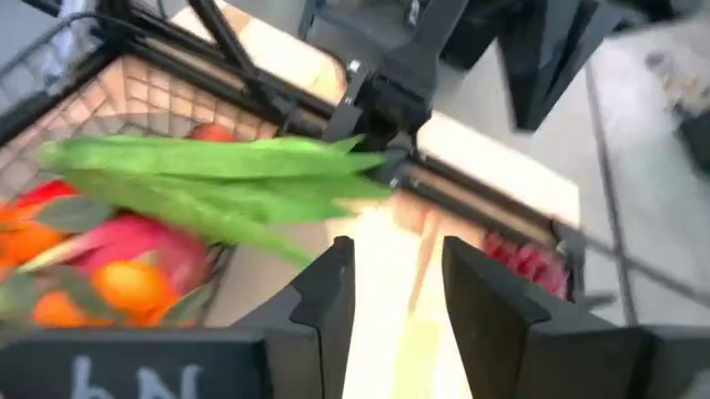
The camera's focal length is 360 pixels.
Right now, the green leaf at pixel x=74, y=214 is twenty-eight centimetres from the gripper tips.
